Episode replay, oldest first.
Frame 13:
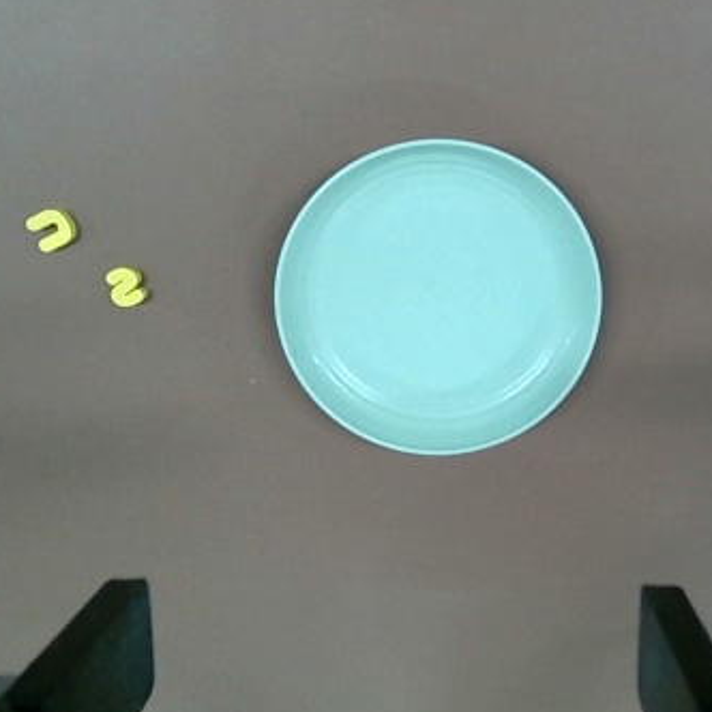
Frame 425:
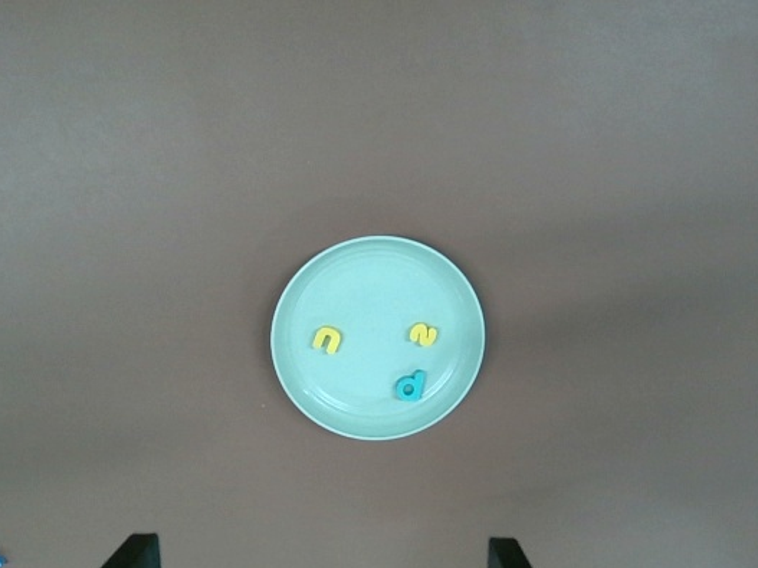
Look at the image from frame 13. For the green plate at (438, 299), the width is 198 mm.
